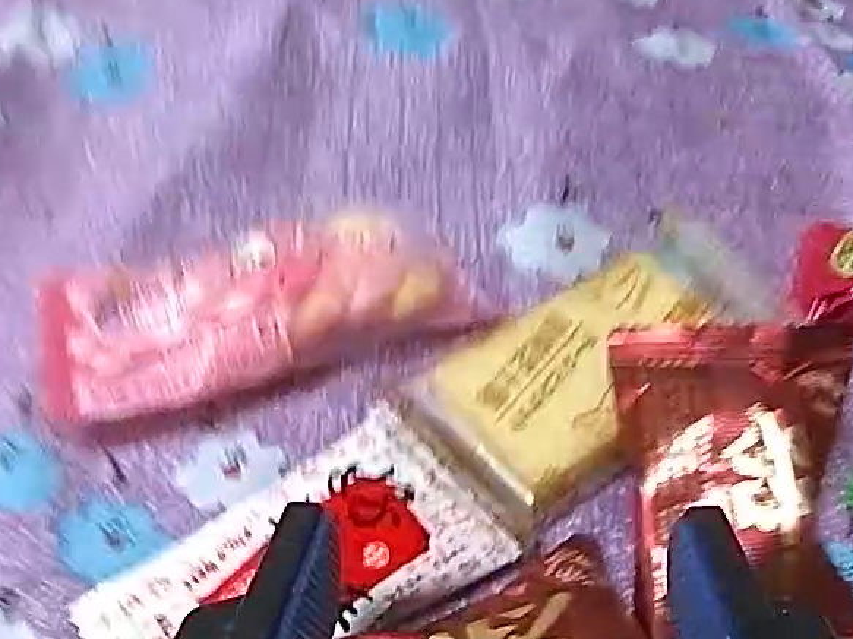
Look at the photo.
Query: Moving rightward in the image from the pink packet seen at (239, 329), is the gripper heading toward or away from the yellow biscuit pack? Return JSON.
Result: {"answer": "toward"}
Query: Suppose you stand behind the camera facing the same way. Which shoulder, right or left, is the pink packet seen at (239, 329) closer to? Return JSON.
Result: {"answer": "left"}
